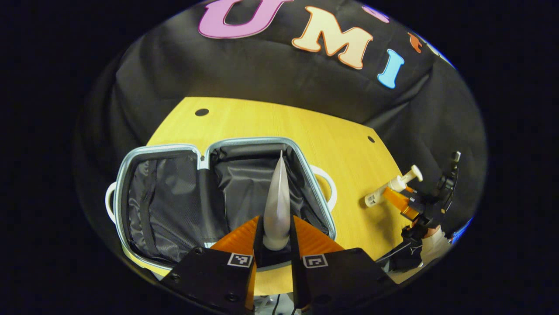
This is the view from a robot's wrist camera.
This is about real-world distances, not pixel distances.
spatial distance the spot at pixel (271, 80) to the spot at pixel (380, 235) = 30.8 inches
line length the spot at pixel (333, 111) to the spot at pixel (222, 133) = 22.6 inches
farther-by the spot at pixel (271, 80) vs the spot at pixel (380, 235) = 7.8 inches
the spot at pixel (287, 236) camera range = 4.6 inches
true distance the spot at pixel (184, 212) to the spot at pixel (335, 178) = 17.1 inches
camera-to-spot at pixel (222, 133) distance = 17.2 inches
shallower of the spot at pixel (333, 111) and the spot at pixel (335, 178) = The spot at pixel (335, 178)
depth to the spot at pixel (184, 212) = 8.2 inches
